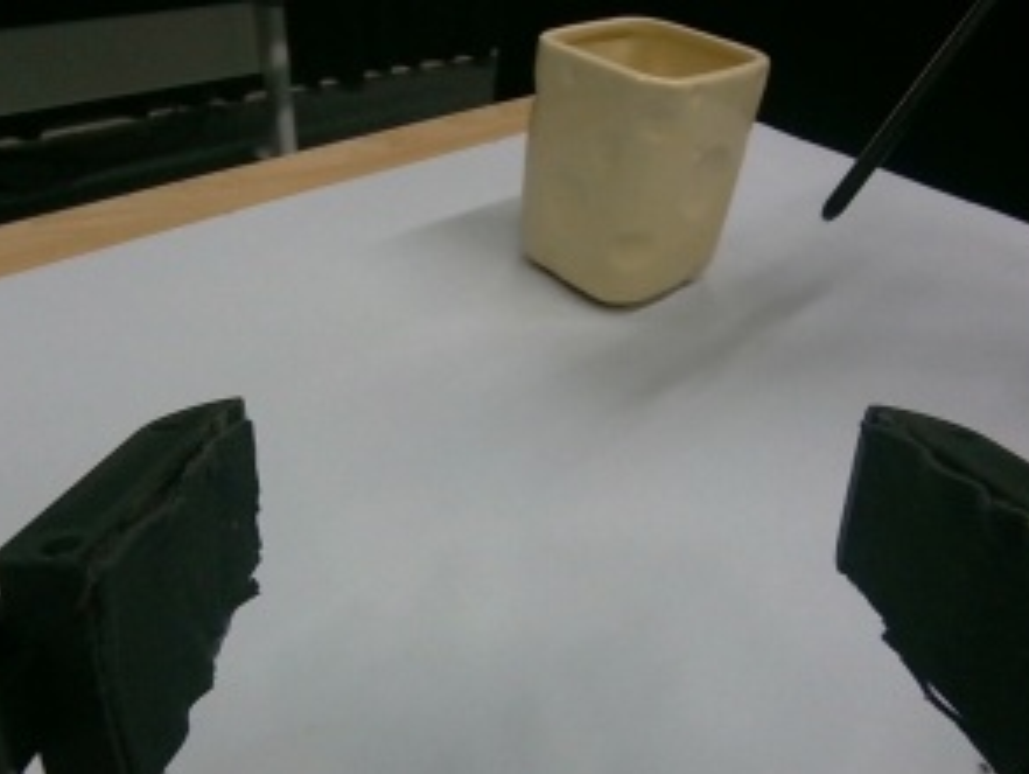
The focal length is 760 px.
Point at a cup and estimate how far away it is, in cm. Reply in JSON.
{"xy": [645, 82], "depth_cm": 30.2}
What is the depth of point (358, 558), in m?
0.252
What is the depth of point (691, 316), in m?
0.377
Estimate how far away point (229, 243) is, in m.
0.400
